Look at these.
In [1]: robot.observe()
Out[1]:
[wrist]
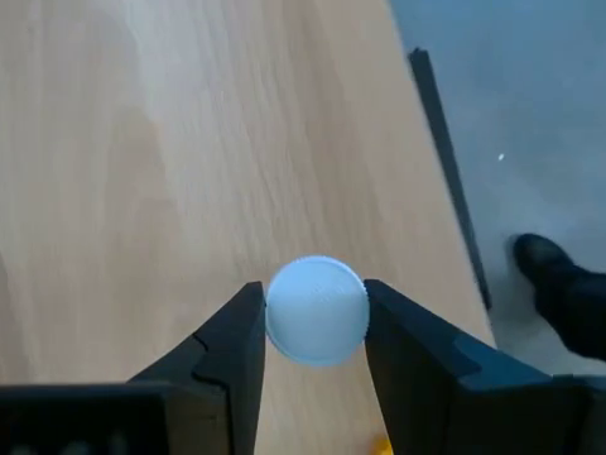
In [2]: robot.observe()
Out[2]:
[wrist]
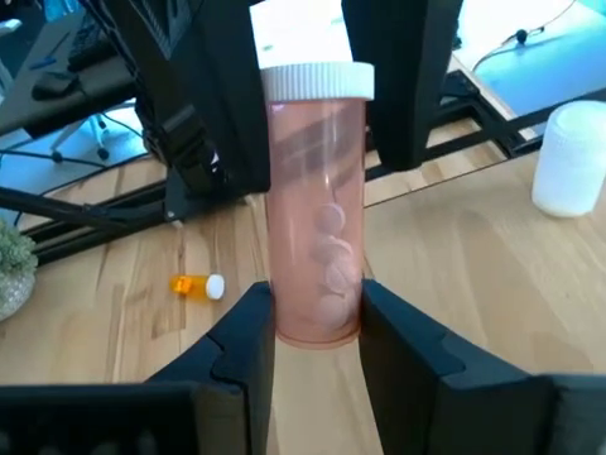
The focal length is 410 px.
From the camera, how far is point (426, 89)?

9.4 centimeters

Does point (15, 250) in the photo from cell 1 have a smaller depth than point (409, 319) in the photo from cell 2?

No

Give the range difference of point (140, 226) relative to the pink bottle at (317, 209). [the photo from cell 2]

47.8 centimeters

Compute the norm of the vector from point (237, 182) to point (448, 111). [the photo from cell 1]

115.7 centimeters

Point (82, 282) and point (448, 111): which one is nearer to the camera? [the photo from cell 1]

Point (82, 282)

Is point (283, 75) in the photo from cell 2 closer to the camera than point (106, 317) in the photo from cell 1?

Yes

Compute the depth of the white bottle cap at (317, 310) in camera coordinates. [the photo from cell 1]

10.0 centimeters

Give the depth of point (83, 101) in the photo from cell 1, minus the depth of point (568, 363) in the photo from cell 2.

-2.8 centimeters

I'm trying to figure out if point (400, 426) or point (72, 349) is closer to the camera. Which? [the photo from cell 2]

Point (400, 426)

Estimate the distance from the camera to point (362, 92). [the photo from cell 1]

18.2 centimeters

